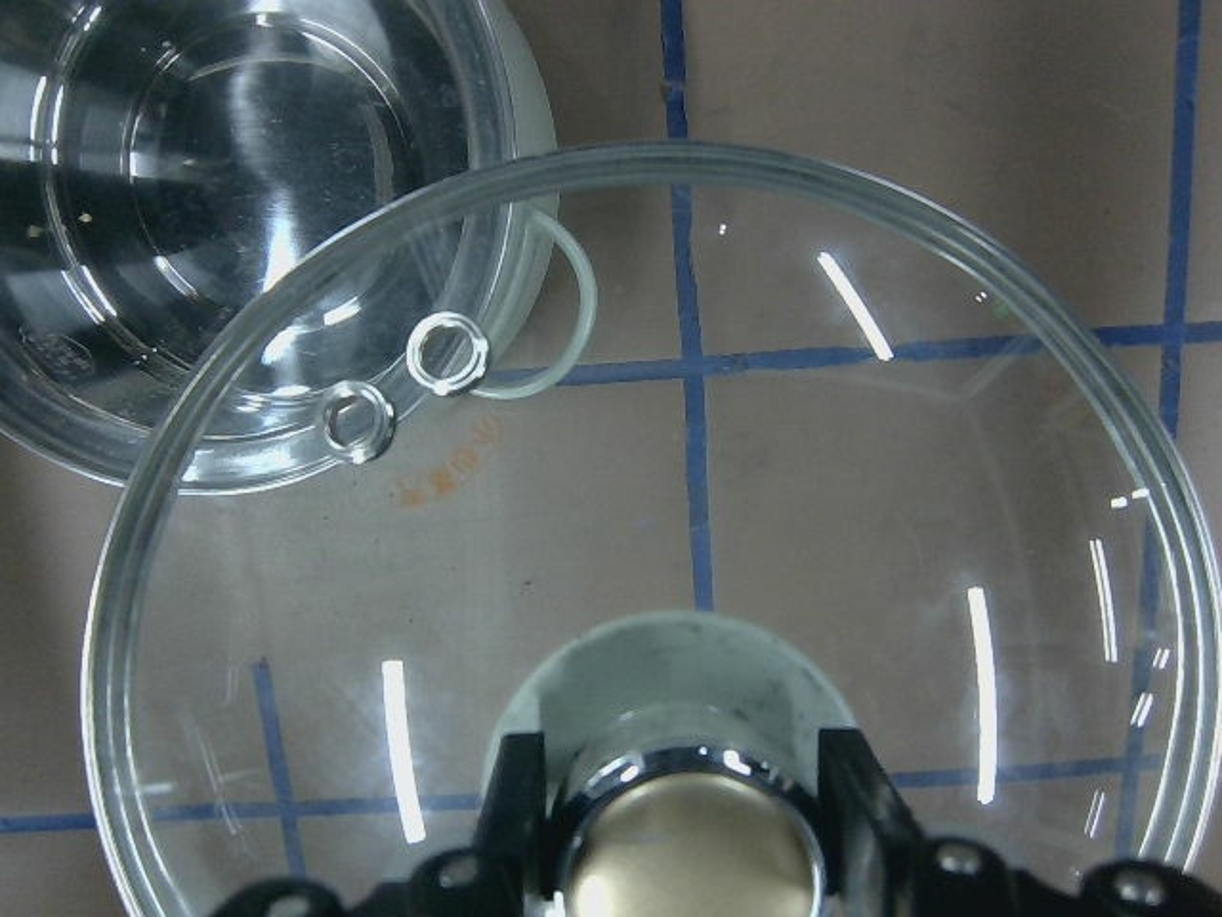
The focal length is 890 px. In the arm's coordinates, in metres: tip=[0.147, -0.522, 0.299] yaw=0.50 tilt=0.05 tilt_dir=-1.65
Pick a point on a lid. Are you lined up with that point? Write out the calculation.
Lid: at (833, 434)
Spot straight below the gripper: (680, 778)
Error right in the picture ≈ 0.090 m
Error up in the picture ≈ 0.021 m
Picture right, in the arm's axes = (cos(yaw), sin(yaw)) = (cos(0.50), sin(0.50)) = (0.878, 0.479)
Picture up, in the arm's axes = (-sin(yaw), cos(yaw)) = (-0.479, 0.878)
Move = error right × picture right + error up × picture up = 0.090 × (0.878, 0.479) + 0.021 × (-0.479, 0.878) = (0.069, 0.062) m
Target = tip + move = (0.147, -0.522) + (0.069, 0.062) = (0.216, -0.460) m
Length of the move = √(0.069² + 0.062²) = 0.093 m
Lined up (within 0.02 m)? 0.093 ≥ 0.02, so no
